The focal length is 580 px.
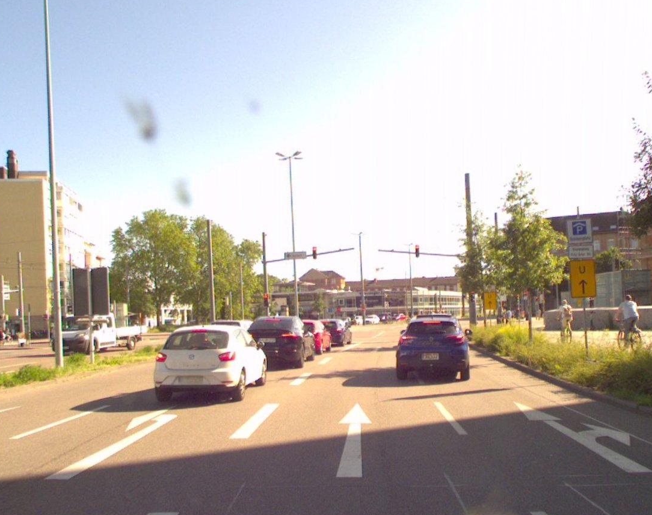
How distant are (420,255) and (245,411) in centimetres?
3050

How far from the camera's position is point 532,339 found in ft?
62.9

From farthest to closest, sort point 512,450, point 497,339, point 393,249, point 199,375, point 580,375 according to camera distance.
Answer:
point 393,249 → point 497,339 → point 580,375 → point 199,375 → point 512,450

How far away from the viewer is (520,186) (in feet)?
65.3

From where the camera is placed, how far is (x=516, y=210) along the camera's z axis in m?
19.8

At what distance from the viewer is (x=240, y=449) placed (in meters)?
6.80

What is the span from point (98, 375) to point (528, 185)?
1473 centimetres

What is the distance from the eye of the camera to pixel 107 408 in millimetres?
10209

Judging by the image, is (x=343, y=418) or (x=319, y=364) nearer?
(x=343, y=418)

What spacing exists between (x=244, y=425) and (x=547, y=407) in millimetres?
5010

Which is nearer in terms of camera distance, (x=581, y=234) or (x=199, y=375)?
(x=199, y=375)

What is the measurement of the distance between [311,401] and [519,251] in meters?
11.8

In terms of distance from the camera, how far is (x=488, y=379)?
13.7 m

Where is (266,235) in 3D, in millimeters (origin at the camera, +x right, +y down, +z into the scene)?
(-3954, -1352, 39914)

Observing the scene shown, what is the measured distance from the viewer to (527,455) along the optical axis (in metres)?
6.16

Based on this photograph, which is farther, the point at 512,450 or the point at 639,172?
the point at 639,172

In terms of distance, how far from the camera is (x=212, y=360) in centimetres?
1067

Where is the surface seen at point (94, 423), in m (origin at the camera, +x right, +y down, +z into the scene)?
(-3.51, 2.52, 8.77)

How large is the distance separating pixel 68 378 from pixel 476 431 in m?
11.6

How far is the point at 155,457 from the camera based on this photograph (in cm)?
646

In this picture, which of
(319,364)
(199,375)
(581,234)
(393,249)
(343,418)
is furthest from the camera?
(393,249)

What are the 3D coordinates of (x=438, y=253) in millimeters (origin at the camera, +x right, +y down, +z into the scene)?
(7590, -146, 39213)

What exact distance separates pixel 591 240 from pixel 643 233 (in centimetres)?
536
